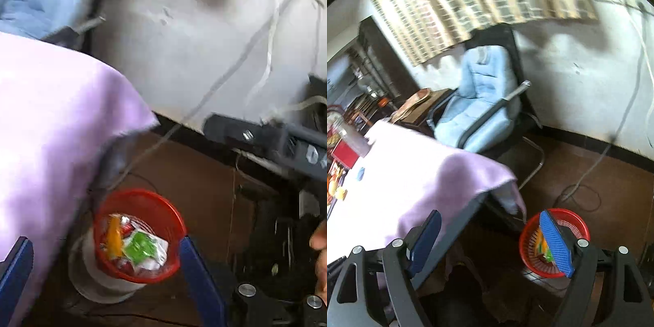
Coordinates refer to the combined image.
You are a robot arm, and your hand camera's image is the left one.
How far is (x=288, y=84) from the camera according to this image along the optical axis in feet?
3.05

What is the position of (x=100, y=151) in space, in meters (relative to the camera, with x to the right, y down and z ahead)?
(-0.054, -0.011, 0.213)

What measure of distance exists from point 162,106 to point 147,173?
0.32 meters

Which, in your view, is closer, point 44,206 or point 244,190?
point 44,206

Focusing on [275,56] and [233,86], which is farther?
[233,86]

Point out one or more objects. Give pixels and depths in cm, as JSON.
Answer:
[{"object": "red basket", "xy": [141, 236], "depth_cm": 56.2}]

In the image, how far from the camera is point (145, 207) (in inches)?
23.57

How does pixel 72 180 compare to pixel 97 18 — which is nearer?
pixel 72 180

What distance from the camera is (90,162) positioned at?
0.19 metres

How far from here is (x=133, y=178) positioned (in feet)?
3.56

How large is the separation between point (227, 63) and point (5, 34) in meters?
0.88

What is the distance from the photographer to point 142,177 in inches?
43.53

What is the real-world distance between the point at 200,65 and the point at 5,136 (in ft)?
3.09

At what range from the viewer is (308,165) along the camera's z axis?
10.2cm

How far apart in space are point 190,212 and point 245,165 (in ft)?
1.47

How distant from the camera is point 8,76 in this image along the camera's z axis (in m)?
0.17

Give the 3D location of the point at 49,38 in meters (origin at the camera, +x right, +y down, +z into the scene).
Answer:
(-0.243, -0.293, 0.480)

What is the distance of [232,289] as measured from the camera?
0.08 meters
